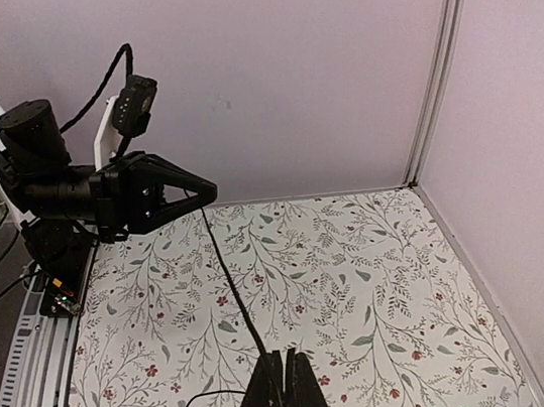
Looking at the surface at (355,400) and the surface at (390,72), the one further back is the surface at (390,72).
The distance between the camera and the surface at (200,241) comes out to 64.8 centimetres.
The depth at the surface at (206,367) is 45.7 centimetres.
Looking through the camera, the surface at (500,345) is about 45.8 centimetres away.
Of the surface at (541,269) and the surface at (7,281), the more remote from the camera is the surface at (7,281).
The surface at (7,281) and the surface at (541,269) are 96.4 centimetres apart.
